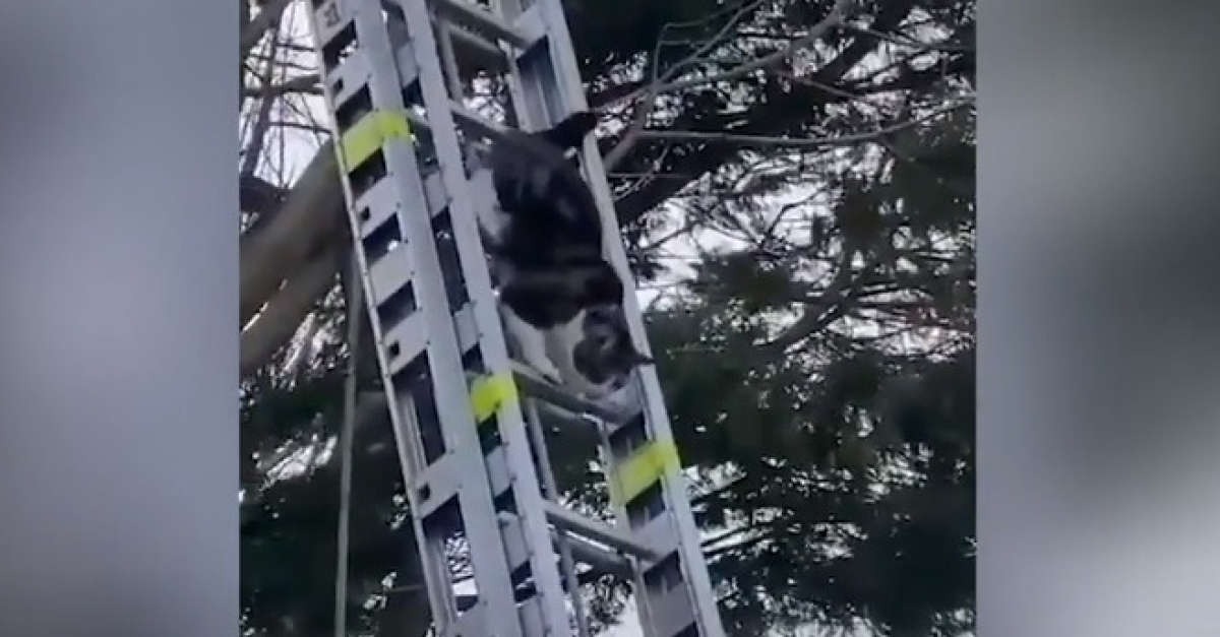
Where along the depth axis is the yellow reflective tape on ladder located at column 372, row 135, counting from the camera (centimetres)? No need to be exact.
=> 393 centimetres
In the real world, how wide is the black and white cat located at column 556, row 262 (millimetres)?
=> 179 millimetres
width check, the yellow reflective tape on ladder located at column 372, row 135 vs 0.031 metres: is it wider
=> yes
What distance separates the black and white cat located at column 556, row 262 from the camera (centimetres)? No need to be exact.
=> 397 centimetres
